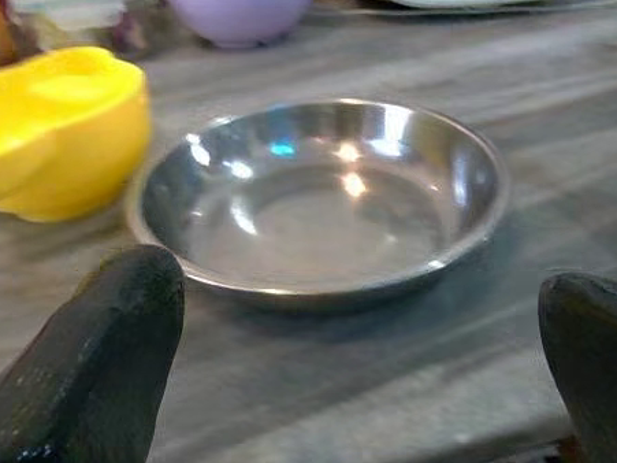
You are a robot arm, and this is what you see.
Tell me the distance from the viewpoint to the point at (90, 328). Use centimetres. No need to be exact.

Roughly 7 cm from the viewpoint.

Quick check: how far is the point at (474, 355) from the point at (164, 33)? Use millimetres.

462 mm

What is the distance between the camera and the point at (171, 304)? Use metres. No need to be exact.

It's roughly 0.10 m from the lens.

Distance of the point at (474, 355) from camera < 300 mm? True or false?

true

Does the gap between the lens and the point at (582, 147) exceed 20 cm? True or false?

true

